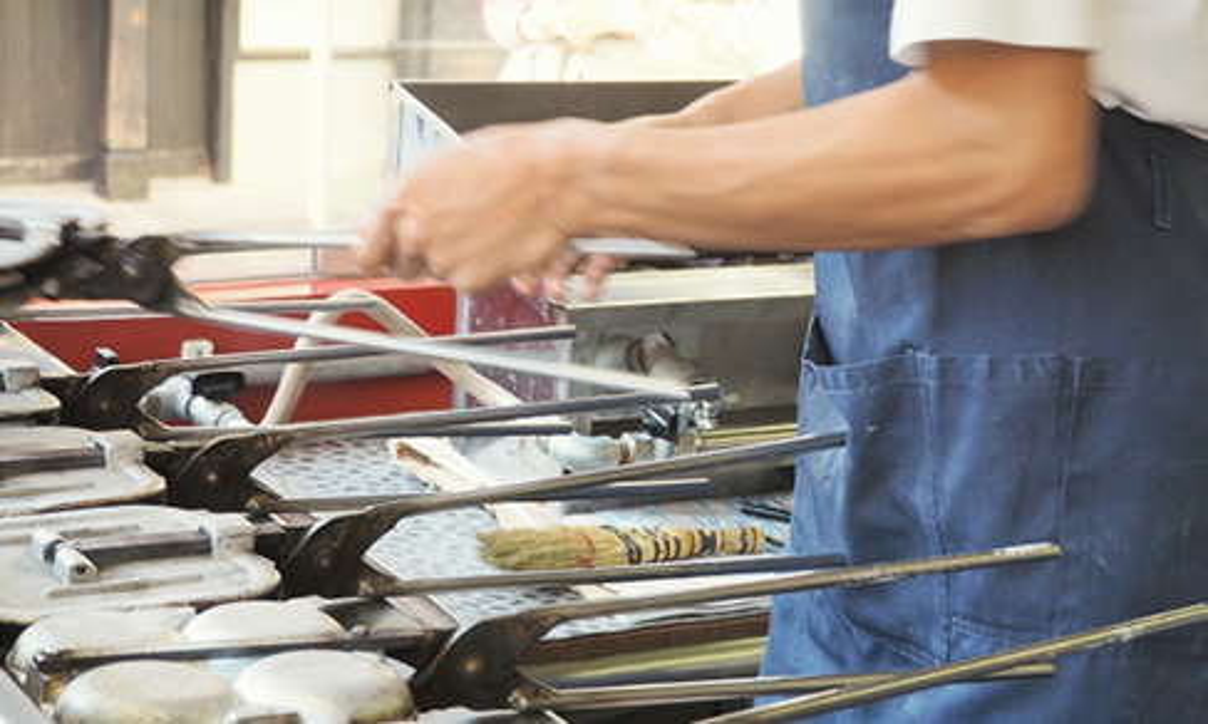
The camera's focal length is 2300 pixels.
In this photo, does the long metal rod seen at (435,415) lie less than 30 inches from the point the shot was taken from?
no
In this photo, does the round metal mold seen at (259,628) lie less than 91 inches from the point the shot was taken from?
yes
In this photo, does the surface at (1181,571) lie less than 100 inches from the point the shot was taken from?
yes
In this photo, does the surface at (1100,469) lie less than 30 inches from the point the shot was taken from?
no
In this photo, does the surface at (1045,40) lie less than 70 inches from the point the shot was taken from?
yes
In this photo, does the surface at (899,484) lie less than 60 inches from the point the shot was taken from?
yes
